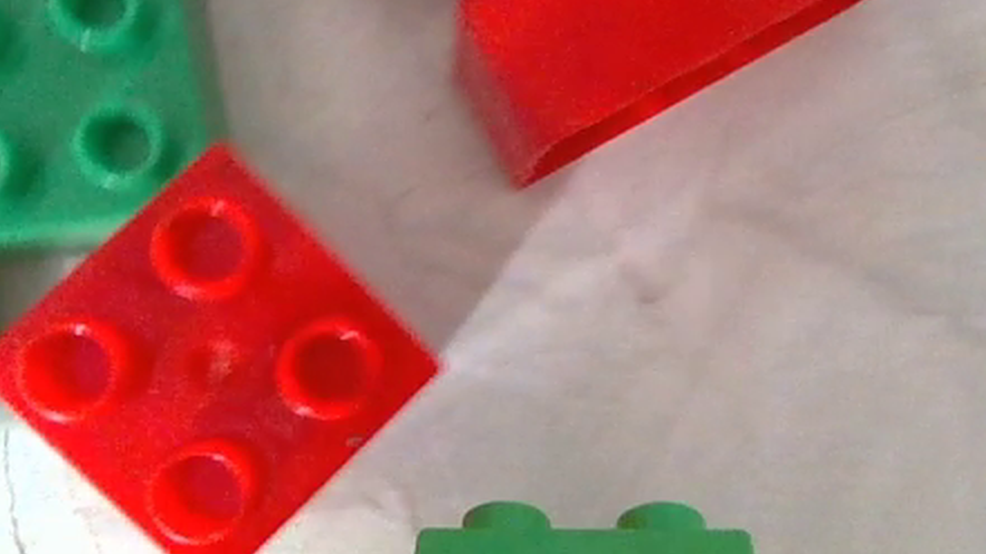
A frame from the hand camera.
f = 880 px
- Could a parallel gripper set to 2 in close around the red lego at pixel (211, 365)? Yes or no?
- yes
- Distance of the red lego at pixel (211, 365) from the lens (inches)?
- 3 in
